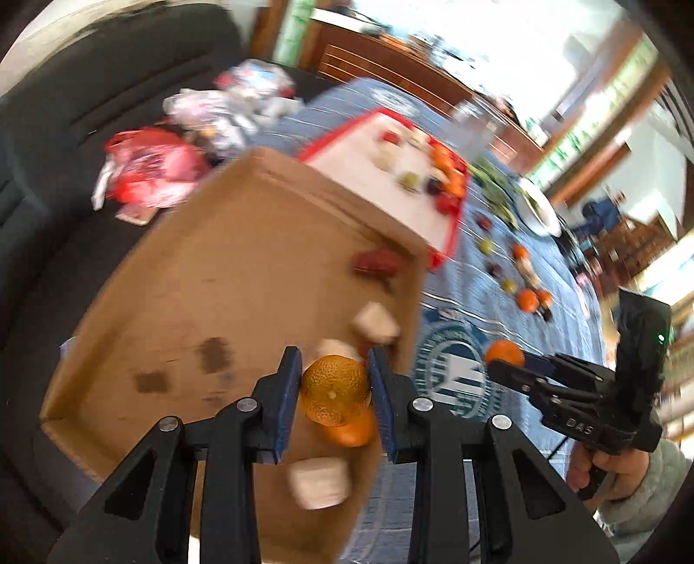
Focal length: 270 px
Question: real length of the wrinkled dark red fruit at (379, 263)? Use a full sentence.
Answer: In real life, the wrinkled dark red fruit at (379, 263) is about 1.9 inches long.

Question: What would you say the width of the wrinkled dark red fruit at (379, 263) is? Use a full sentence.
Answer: The breadth of the wrinkled dark red fruit at (379, 263) is about 1.1 inches.

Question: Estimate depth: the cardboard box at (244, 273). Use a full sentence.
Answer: The z-distance from the camera to the cardboard box at (244, 273) is 8.1 inches.

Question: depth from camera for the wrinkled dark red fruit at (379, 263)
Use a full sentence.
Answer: The wrinkled dark red fruit at (379, 263) sits 9.5 inches from the camera.

